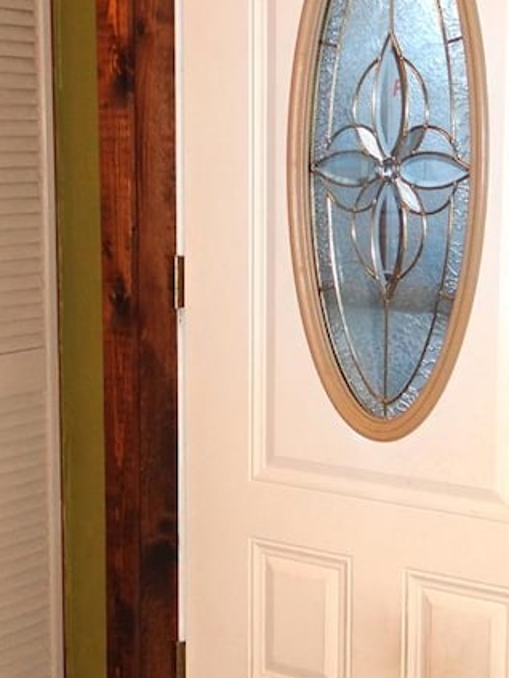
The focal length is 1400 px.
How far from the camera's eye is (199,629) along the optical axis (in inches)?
112

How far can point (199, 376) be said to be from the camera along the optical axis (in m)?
2.76

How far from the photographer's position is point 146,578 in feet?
9.13

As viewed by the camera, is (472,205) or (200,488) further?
(200,488)

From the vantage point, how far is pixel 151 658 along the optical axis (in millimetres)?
2814

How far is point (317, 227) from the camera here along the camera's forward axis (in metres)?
2.57

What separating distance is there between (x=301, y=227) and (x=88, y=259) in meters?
0.47

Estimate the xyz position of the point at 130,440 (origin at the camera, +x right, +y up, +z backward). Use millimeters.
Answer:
(-241, -198, -2731)

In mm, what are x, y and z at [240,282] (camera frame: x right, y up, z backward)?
(-26, 108, -2672)

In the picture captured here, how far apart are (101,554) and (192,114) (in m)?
0.90

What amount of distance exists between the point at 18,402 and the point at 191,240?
465mm

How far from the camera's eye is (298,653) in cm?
270

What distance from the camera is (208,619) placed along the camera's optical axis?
283cm

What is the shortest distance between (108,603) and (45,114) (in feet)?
3.21

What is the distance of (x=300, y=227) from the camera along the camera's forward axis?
2.57m

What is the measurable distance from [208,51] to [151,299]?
48 centimetres

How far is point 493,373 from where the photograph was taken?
94.0 inches

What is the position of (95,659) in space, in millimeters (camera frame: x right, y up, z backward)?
(-327, -658, -2876)

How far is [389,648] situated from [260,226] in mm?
817
